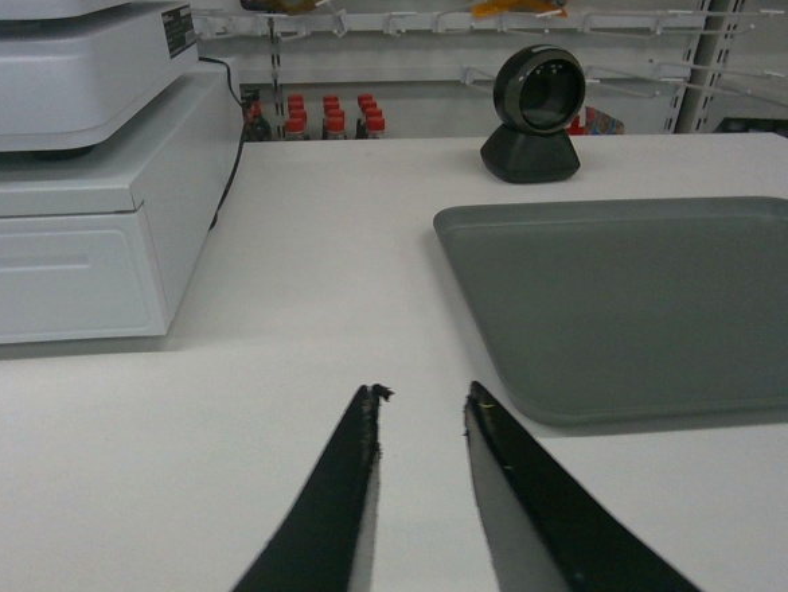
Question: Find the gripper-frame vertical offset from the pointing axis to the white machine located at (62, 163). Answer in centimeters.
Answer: Down: 2.9 cm.

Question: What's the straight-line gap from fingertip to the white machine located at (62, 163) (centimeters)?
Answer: 28.8 cm.

